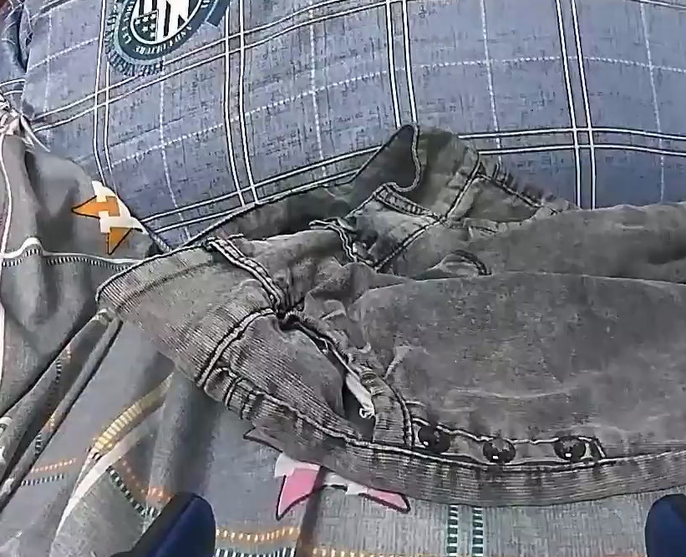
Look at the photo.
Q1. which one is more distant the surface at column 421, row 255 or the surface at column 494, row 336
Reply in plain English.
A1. The surface at column 421, row 255.

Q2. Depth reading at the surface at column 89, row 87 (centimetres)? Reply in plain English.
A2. The depth is 46.0 cm.

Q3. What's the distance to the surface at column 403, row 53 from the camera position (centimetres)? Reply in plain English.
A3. Close to 41.6 cm.

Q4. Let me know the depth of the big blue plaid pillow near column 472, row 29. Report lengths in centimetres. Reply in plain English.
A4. About 40.3 cm from the camera.

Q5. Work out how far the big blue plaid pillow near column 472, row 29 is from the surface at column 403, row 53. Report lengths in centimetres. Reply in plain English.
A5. 6.3 cm

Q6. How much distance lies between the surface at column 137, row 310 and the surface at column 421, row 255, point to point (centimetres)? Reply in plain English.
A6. I'd say 20.4 cm.

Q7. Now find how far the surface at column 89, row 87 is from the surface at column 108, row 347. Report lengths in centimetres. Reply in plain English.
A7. Best guess: 28.3 cm.

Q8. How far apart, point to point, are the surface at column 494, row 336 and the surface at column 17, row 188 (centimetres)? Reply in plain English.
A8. Best guess: 44.4 cm.

